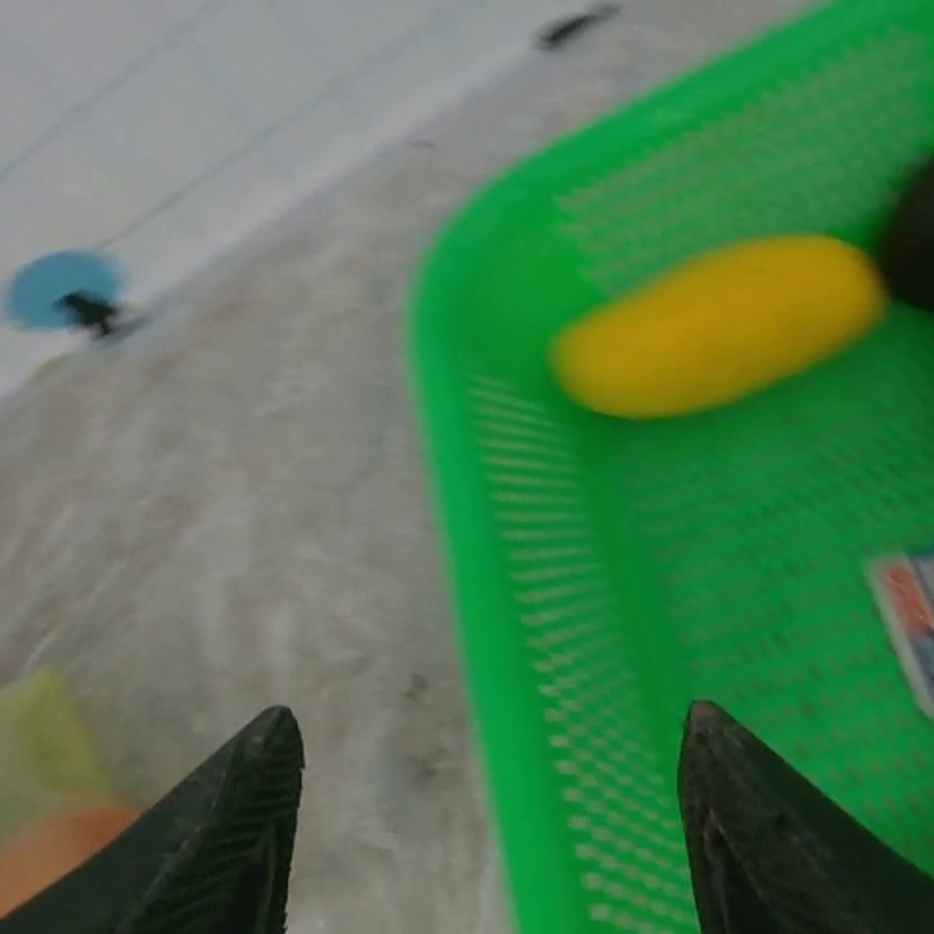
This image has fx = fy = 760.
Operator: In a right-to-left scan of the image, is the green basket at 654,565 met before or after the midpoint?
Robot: before
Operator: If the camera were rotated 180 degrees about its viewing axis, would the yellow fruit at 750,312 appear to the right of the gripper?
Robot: no
